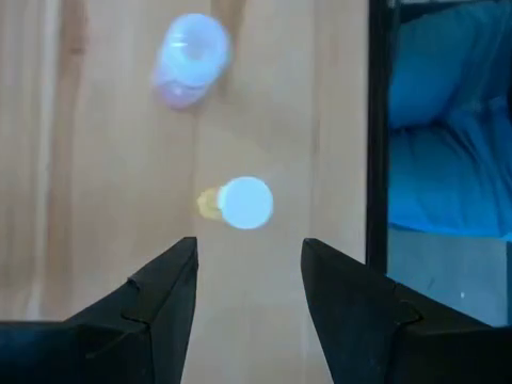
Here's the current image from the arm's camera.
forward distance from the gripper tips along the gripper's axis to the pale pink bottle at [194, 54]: 4 in.
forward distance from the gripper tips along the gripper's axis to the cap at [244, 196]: 2 in.
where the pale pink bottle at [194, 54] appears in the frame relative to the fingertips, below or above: Above.
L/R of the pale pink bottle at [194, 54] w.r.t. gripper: Left.
